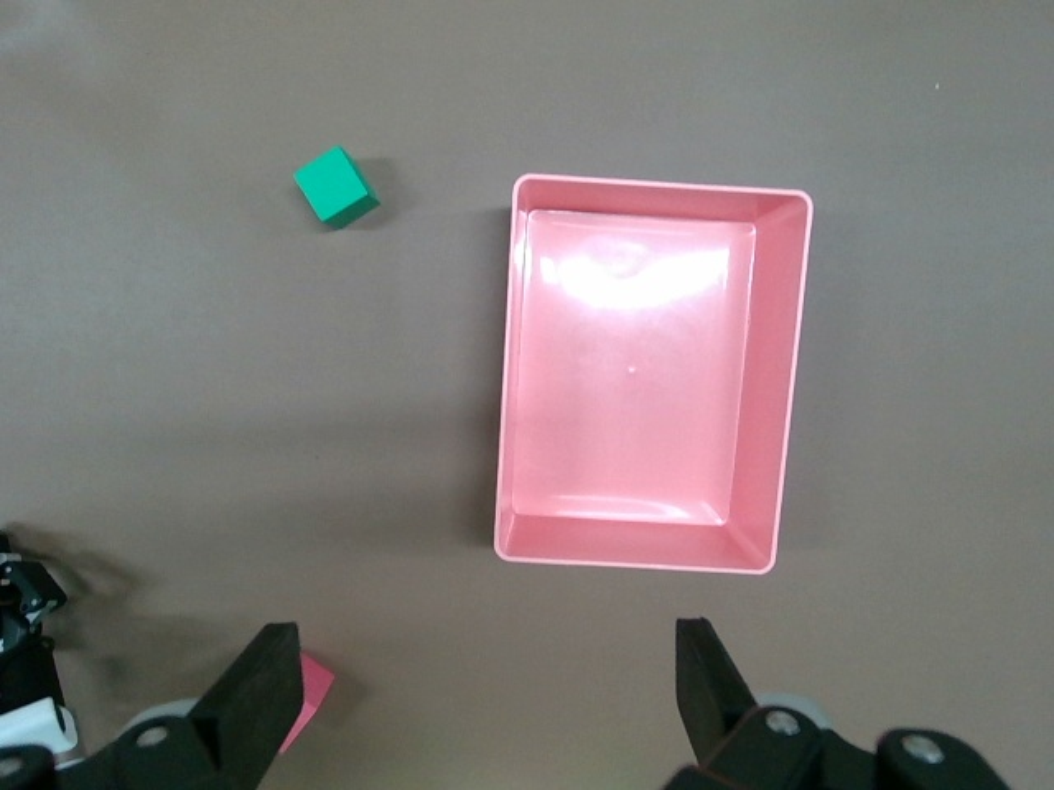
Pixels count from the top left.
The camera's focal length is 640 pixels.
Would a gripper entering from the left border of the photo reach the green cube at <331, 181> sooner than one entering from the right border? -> yes
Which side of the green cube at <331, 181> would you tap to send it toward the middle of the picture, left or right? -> left
